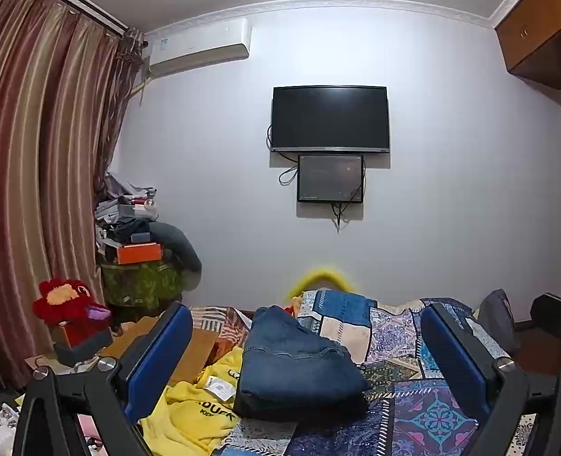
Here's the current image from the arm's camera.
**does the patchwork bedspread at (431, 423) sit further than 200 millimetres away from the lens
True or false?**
True

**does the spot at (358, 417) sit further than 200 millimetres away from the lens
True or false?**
True

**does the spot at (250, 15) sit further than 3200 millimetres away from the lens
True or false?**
False

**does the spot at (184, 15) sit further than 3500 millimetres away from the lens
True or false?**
False

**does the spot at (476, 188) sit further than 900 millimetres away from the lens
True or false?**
True

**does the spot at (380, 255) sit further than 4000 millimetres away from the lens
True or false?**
False

